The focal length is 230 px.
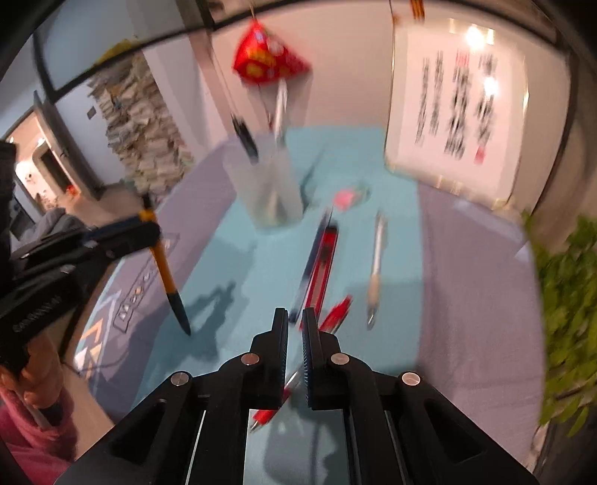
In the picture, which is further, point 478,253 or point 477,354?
point 478,253

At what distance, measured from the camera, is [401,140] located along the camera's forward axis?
0.263m

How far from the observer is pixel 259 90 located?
562mm

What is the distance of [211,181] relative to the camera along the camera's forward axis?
1.256 feet

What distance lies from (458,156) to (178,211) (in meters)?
0.433

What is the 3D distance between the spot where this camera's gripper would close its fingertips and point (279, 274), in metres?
0.108

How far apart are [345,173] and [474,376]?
0.296m

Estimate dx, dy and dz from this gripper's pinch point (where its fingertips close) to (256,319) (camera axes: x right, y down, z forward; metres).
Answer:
(-0.039, 0.024, 0.078)

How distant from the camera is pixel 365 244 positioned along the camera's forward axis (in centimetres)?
23.2

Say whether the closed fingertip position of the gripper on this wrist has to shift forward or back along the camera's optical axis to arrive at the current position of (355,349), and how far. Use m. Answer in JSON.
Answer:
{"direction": "forward", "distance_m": 0.043}

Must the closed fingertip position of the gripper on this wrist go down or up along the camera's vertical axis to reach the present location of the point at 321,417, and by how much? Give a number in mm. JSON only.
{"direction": "down", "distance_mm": 87}

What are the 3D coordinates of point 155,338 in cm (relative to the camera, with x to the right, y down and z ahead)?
(-16.0, 9.5, 21.2)

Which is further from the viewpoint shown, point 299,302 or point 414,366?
point 299,302

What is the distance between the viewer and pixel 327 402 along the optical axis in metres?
0.069

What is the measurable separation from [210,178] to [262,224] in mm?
206

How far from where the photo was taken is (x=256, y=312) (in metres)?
0.212

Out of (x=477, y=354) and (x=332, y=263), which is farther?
(x=332, y=263)

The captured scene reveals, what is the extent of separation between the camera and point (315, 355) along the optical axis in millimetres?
87

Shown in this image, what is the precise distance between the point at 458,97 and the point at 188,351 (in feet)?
1.410

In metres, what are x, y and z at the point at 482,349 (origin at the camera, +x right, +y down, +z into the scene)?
(0.160, 0.081, 0.138)

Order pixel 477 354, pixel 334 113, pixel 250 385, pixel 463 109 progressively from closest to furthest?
pixel 250 385
pixel 477 354
pixel 463 109
pixel 334 113

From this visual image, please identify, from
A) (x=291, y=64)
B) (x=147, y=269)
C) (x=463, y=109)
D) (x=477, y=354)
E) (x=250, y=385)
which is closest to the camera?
(x=250, y=385)

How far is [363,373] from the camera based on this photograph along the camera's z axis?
2.84 inches

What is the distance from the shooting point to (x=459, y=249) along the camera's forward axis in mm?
200

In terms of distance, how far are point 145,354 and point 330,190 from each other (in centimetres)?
30.9

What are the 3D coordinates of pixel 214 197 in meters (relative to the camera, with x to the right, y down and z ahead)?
(-0.133, -0.094, 0.349)

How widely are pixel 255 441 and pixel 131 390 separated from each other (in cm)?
15.7
